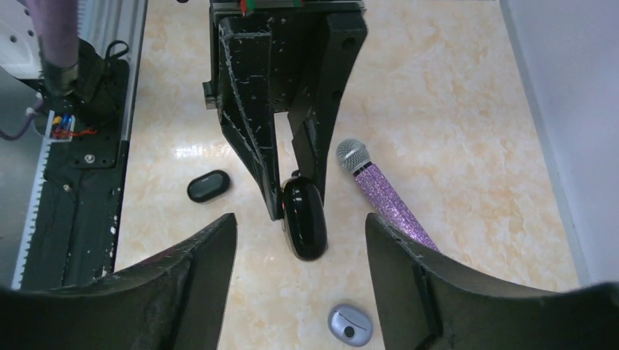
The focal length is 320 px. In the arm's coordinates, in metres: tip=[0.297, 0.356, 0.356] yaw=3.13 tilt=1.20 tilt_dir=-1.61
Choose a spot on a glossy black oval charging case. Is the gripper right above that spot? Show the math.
Glossy black oval charging case: at (304, 213)
Where the gripper would land: (297, 232)
Gap right in the picture ≈ 0.003 m
Gap up in the picture ≈ 0.011 m
Picture right, in the arm's axes = (cos(yaw), sin(yaw)) = (cos(3.13), sin(3.13)) = (-1.000, 0.012)
Picture up, in the arm's axes = (-sin(yaw), cos(yaw)) = (-0.012, -1.000)
Move = gap right × picture right + gap up × picture up = 0.003 × (-1.000, 0.012) + 0.011 × (-0.012, -1.000) = (-0.003, -0.011) m
Target = tip + move = (0.297, 0.356) + (-0.003, -0.011) = (0.294, 0.345) m
Length of the move = √((-0.003)² + (-0.011)²) = 0.011 m
Lined up (within 0.02 m)? 0.011 < 0.02, so yes
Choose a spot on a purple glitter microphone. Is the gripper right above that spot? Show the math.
Purple glitter microphone: at (353, 156)
Where the gripper would land: (297, 232)
Gap right in the picture ≈ 0.096 m
Gap up in the picture ≈ 0.154 m
Picture right, in the arm's axes = (cos(yaw), sin(yaw)) = (cos(3.13), sin(3.13)) = (-1.000, 0.012)
Picture up, in the arm's axes = (-sin(yaw), cos(yaw)) = (-0.012, -1.000)
Move = gap right × picture right + gap up × picture up = 0.096 × (-1.000, 0.012) + 0.154 × (-0.012, -1.000) = (-0.098, -0.153) m
Target = tip + move = (0.297, 0.356) + (-0.098, -0.153) = (0.199, 0.203) m
Length of the move = √((-0.098)² + (-0.153)²) = 0.182 m
Lined up (within 0.02 m)? 0.182 ≥ 0.02, so no
